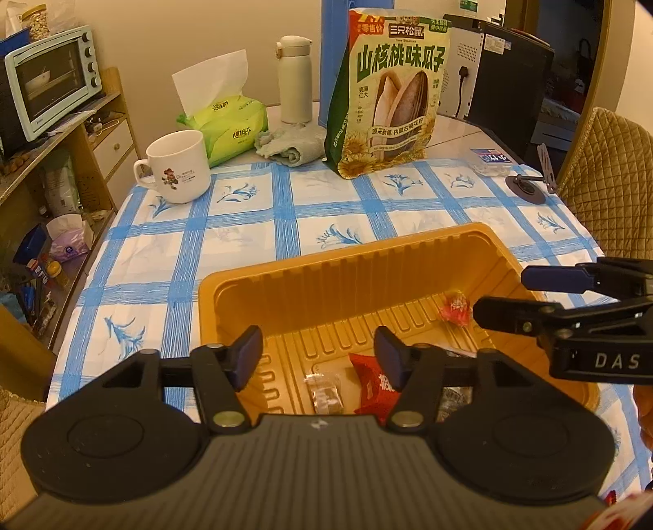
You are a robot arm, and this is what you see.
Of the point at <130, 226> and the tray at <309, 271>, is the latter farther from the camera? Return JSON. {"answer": false}
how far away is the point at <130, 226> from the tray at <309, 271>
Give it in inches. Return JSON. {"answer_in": 11.6}
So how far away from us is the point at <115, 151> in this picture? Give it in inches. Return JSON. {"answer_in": 35.3}
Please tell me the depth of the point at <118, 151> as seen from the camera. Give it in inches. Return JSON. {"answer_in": 36.4}
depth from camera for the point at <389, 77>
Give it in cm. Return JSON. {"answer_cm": 34.9}
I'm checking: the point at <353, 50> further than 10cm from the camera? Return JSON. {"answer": true}
